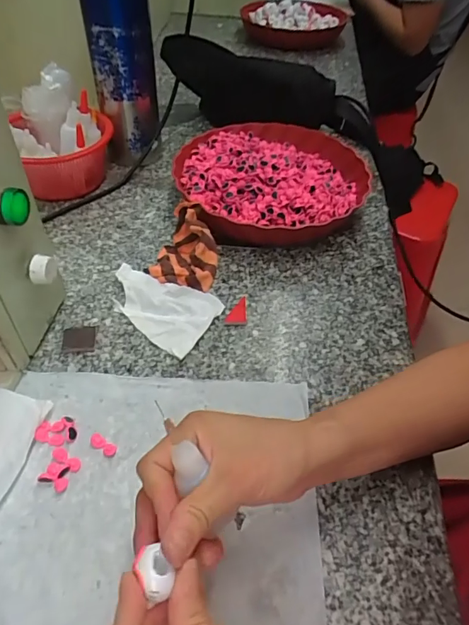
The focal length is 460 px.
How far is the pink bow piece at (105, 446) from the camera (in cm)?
36.8
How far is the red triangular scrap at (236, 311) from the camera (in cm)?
47.6
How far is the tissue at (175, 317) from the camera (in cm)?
47.4
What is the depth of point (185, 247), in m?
0.482
